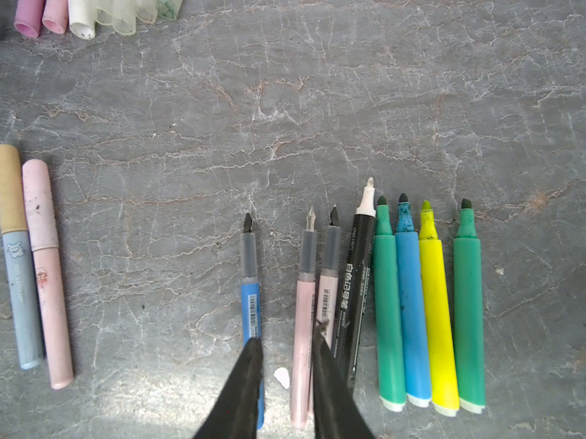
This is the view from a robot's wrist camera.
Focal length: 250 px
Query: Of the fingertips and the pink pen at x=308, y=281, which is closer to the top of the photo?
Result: The pink pen at x=308, y=281.
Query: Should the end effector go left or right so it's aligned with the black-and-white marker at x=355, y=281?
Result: Right.
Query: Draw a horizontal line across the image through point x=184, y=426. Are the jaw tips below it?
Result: No.
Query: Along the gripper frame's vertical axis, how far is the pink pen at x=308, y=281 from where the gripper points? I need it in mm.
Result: Down by 22 millimetres.
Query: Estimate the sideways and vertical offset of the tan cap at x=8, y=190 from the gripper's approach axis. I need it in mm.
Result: Left by 179 millimetres, up by 25 millimetres.
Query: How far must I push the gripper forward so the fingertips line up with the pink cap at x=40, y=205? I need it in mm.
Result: 85 millimetres.
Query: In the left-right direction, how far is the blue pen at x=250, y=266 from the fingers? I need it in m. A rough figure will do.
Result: Left by 0.02 metres.
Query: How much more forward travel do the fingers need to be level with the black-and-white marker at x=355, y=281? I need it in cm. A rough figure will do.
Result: 6 centimetres.
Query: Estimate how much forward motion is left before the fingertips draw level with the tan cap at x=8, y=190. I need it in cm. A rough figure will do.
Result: 9 centimetres.
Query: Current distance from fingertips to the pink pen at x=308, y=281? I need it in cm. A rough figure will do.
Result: 7 centimetres.
